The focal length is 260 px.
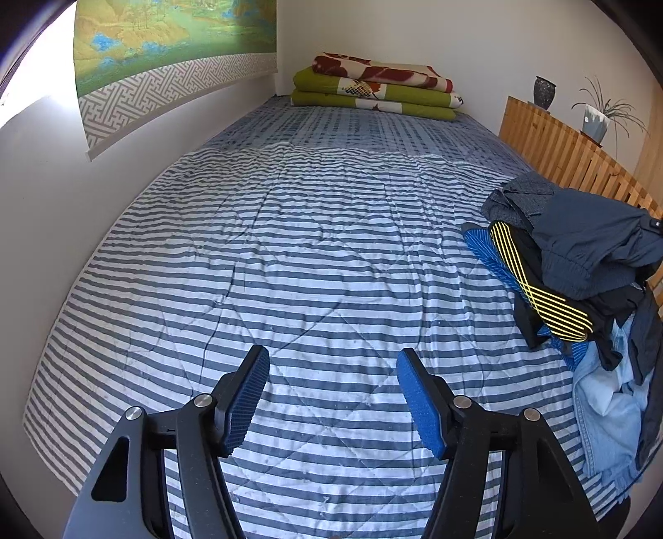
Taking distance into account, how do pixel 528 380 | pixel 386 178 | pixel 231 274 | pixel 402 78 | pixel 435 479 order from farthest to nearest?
1. pixel 402 78
2. pixel 386 178
3. pixel 231 274
4. pixel 528 380
5. pixel 435 479

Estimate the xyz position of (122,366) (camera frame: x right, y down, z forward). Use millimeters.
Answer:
(-295, 121, 250)

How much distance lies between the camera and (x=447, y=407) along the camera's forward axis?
7.0 cm

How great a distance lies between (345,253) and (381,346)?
0.500 ft

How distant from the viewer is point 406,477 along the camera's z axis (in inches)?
7.45

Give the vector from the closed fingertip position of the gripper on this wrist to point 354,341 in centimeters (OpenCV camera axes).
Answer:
(2.5, 3.7, 16.1)

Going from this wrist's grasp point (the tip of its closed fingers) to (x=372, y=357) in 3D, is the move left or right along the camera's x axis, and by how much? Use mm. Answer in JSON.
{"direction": "right", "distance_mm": 44}

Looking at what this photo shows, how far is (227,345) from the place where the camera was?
0.284 m

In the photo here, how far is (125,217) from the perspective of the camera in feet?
1.529

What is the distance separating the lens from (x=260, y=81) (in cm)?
102.5

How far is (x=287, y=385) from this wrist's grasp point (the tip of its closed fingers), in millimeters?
158

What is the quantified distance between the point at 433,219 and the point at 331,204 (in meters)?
0.193

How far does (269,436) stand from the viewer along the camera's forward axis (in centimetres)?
21.9

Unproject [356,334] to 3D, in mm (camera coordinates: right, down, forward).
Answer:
(27, 65, 297)

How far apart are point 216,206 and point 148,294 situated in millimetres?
228

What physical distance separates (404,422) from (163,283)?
15.40 inches

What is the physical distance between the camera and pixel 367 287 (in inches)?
13.33

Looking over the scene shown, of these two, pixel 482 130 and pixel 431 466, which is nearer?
pixel 431 466

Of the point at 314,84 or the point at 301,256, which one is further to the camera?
the point at 314,84

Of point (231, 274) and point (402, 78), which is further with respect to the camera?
point (402, 78)

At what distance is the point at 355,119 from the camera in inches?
35.16

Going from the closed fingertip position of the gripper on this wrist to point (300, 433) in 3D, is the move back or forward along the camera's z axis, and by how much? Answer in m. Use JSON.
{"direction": "forward", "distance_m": 0.093}

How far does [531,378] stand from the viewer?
244 millimetres

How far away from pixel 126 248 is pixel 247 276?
0.320 meters

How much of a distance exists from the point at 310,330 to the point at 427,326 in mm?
145

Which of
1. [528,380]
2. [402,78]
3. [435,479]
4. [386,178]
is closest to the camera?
[435,479]

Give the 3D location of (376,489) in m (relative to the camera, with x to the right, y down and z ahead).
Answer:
(0.042, 0.205, 0.185)
